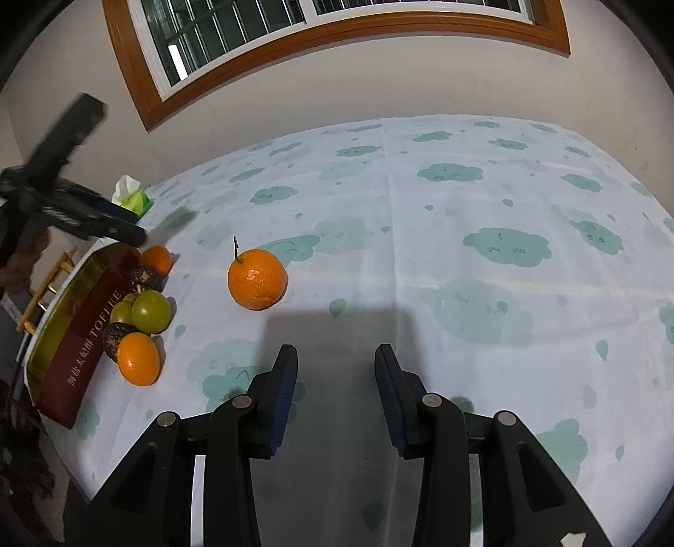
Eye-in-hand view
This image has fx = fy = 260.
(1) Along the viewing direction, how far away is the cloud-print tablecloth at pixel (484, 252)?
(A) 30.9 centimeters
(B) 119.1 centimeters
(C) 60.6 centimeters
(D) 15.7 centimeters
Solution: D
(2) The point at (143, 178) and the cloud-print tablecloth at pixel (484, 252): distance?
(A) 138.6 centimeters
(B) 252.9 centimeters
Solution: A
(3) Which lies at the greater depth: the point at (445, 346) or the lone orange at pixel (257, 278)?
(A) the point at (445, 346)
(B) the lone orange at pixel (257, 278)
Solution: B
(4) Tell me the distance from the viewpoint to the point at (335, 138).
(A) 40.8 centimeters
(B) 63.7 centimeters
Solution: A
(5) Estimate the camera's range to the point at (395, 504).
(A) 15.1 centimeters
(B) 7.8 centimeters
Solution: B
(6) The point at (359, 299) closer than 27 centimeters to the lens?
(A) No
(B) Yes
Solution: B
